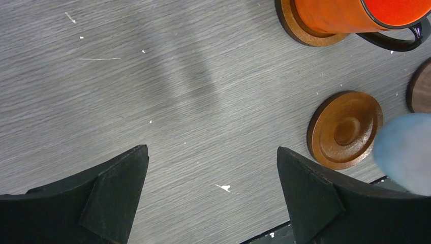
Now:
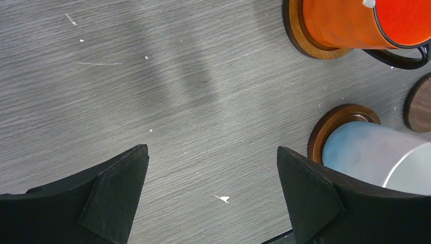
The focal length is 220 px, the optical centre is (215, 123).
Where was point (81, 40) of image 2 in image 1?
[81, 37]
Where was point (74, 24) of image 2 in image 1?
[74, 22]
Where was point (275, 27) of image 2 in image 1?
[268, 17]
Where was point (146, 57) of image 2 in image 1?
[143, 51]
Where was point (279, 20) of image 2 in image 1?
[272, 9]
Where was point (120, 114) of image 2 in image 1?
[121, 107]
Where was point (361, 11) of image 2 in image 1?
out of view
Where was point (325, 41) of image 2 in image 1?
[318, 27]
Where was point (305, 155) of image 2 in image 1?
[304, 145]
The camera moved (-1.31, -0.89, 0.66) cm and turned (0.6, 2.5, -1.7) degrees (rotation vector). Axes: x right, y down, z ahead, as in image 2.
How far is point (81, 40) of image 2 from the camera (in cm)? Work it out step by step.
Same point in image 1: (81, 37)
Lens distortion: small
Corrected for the turn = (81, 37) rotated by (-0.6, -2.5, 1.7) degrees = (71, 33)
Disparity in x = 71 - 81 = -10 px
Pixels from centre = 71 - 215 = -144 px
Depth = (focal length * move right - pixels from centre * move ahead) / disparity = (220 * (-1.31) - (-144) * 0.66) / (-10) = (-288.2 - (-95.04)) / (-10) = -193.16 / (-10) = 19.3 cm
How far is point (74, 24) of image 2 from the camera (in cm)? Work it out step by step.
Same point in image 1: (74, 22)
Lens distortion: small
Corrected for the turn = (74, 22) rotated by (-0.6, -2.5, 1.7) degrees = (64, 17)
Disparity in x = 64 - 74 = -10 px
Pixels from centre = 64 - 215 = -151 px
Depth = (focal length * move right - pixels from centre * move ahead) / disparity = (220 * (-1.31) - (-151) * 0.66) / (-10) = (-288.2 - (-99.66)) / (-10) = -188.54 / (-10) = 18.9 cm
